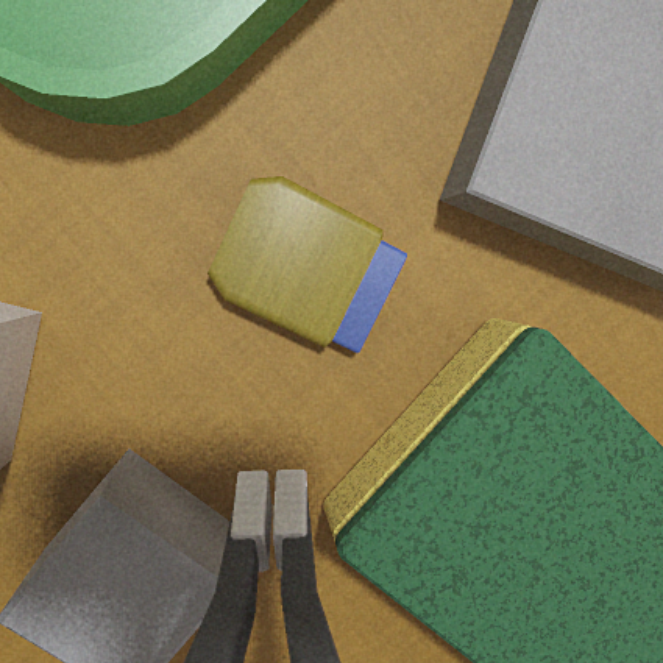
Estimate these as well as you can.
Is the cube at (124, 579) right of the gripper or left of it? Reply in plain English.
=> Left, that's it.
Which is more near to the fingers, point (643, 78) or the sponge at (557, 543)? Reply in plain English.
=> It's the sponge at (557, 543).
How far from the camera would you say the plug at (304, 264) is in metres? No need to be exact. Reply in plain English.
=> That's 0.14 m.
